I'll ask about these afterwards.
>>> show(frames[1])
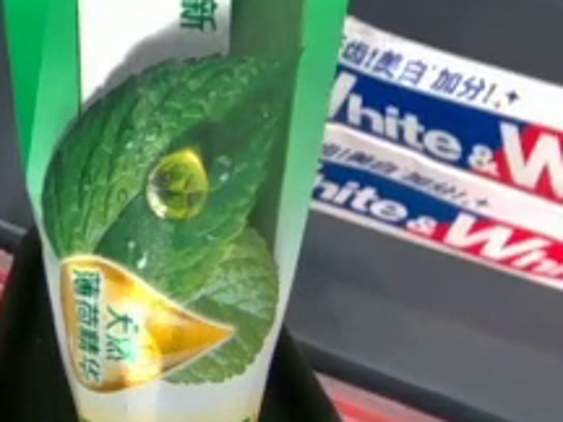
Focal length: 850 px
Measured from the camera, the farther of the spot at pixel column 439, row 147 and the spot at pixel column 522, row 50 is the spot at pixel column 522, row 50.
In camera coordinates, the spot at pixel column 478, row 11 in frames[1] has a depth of 30.9 cm.
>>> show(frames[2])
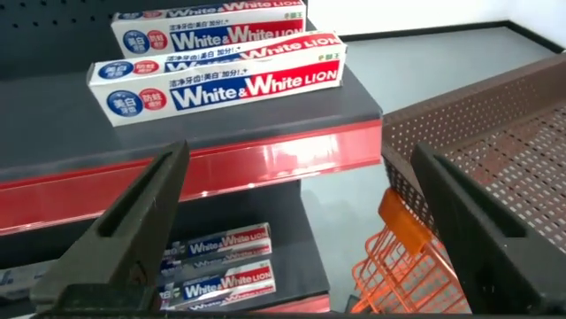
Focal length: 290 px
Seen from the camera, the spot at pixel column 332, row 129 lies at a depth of 25.7 cm.
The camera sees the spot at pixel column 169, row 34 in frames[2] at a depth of 32.4 cm.
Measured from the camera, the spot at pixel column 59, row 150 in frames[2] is 23.8 cm away.
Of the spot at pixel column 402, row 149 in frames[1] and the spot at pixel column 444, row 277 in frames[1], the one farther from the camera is the spot at pixel column 444, row 277 in frames[1].
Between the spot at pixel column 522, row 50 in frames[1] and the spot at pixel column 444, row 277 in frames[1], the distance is 8.5 cm.
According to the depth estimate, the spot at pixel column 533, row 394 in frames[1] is 26.2 cm from the camera.
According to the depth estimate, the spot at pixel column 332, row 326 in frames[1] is 25.2 cm from the camera.
